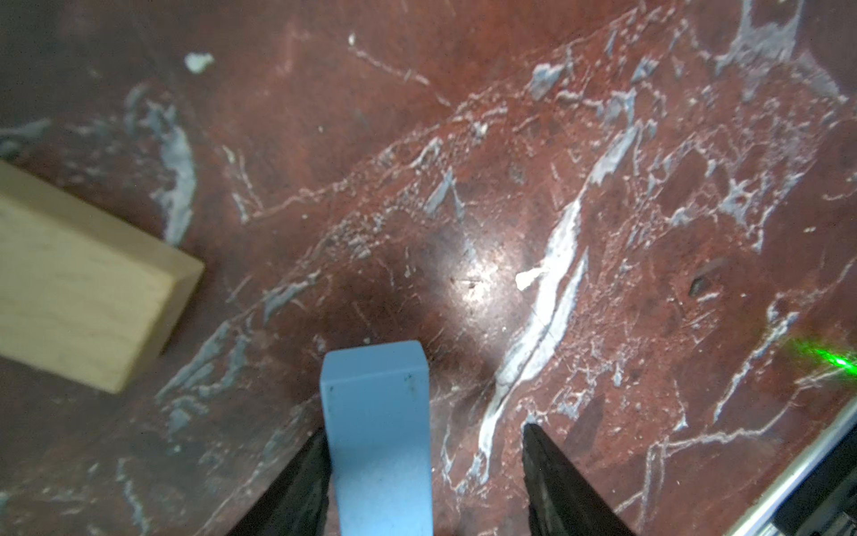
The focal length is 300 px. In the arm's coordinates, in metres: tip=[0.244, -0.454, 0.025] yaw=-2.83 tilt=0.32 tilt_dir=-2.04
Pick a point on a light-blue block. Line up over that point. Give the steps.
Light-blue block: pixel (373, 378)
Going straight down, the gripper lands at: (428, 437)
Error right in the image ≈ -0.016 m
Error up in the image ≈ 0.024 m
Image right, in the arm's axes = (cos(yaw), sin(yaw)) = (cos(-2.83), sin(-2.83)) = (-0.952, -0.307)
Image up, in the arm's axes = (-sin(yaw), cos(yaw)) = (0.307, -0.952)
Move = error right * image right + error up * image up = -0.016 * (-0.952, -0.307) + 0.024 * (0.307, -0.952) = (0.023, -0.018) m
New position = tip + move = (0.244, -0.454) + (0.023, -0.018) = (0.267, -0.472) m
Length of the move = sqrt(0.023^2 + (-0.018)^2) = 0.029 m
Lined up before moving (within 0.02 m)? 0.029 >= 0.02, so no
